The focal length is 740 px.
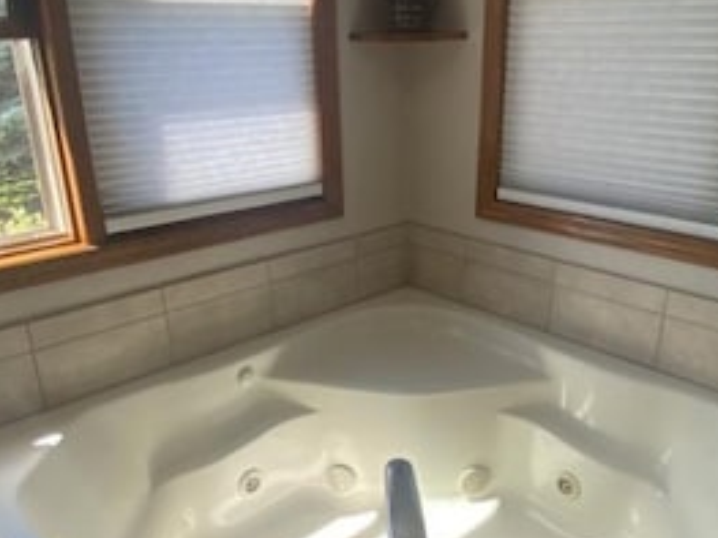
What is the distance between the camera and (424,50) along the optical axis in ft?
7.86

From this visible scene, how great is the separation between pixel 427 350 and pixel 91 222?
1.06 metres

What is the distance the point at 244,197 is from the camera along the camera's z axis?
2.18 meters

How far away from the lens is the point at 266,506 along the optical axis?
6.70ft

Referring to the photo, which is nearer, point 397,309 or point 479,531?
point 479,531

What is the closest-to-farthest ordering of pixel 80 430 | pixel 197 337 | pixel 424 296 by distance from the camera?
1. pixel 80 430
2. pixel 197 337
3. pixel 424 296

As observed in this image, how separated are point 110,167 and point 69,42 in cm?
31

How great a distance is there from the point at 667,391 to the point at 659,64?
836 millimetres

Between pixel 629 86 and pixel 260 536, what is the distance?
5.11 ft

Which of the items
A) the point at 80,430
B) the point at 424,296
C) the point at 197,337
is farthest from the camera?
the point at 424,296

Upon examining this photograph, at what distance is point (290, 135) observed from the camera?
2253 millimetres

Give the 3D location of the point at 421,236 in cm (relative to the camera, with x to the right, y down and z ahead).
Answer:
(22, -11, 254)

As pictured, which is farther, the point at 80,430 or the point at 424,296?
the point at 424,296

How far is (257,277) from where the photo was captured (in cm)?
221

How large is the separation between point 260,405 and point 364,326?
451mm

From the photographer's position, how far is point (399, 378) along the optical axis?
7.09ft

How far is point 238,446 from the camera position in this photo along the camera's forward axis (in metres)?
2.00

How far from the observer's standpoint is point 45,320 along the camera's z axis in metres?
1.80

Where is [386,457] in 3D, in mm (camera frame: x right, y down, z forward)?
(82, 553, 2117)

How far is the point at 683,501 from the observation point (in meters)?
1.75

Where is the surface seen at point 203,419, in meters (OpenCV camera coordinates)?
(-0.43, 0.42, 2.03)

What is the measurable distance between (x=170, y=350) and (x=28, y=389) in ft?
1.25

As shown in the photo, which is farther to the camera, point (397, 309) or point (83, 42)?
point (397, 309)
